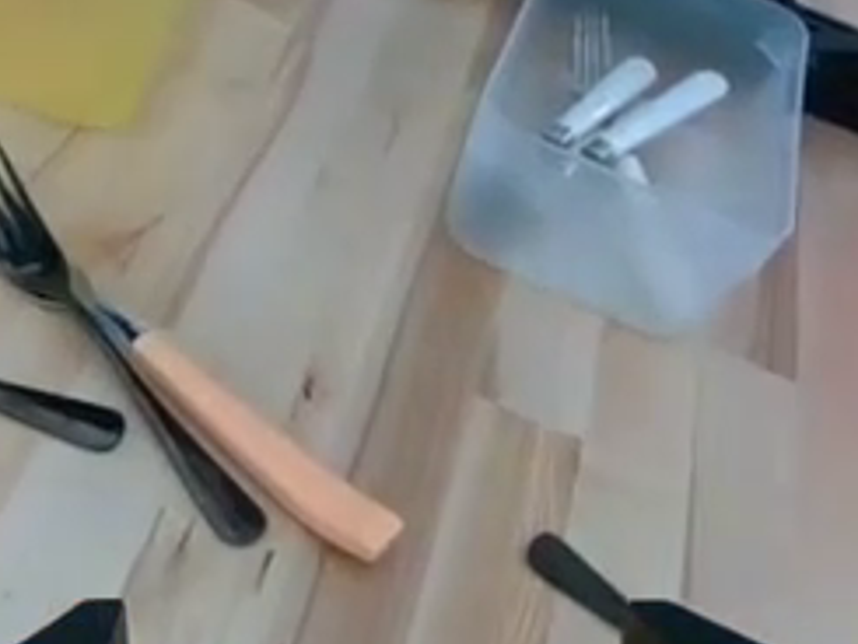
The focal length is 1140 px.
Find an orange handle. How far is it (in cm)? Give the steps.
Location: (320, 498)
Edge pixels: (139, 356), (388, 549)
Span in the image = √((388 - 139)² + (549 - 356)²) = 315 px
Physical span ≈ 10.5 cm
Depth = focal length · physical span / span in the image = 1140 · 10.5 / 315 = 38.0 cm
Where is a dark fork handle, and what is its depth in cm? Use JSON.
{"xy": [71, 421], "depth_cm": 36.9}
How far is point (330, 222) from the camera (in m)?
0.460
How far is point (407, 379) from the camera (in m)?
0.419
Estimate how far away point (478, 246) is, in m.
0.466
